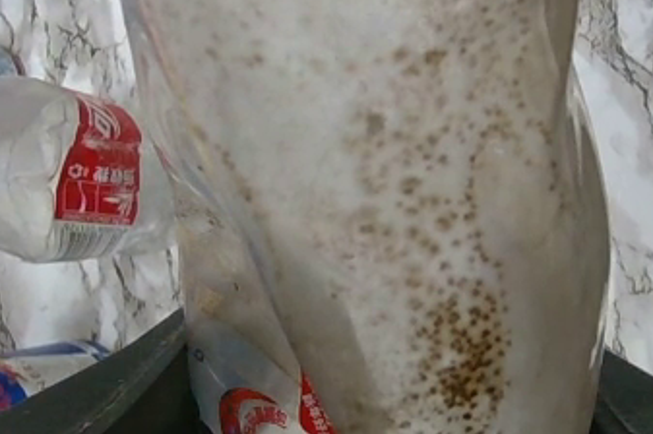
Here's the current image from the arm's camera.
Q1. Would turning the camera right reduce the error in centring the bottle at pixel (x=39, y=167)?
A1. no

Q2. After a vertical flip (top swapped with bottom), which half of the image would the bottle at pixel (x=39, y=167) be in, left or right?
A2. left

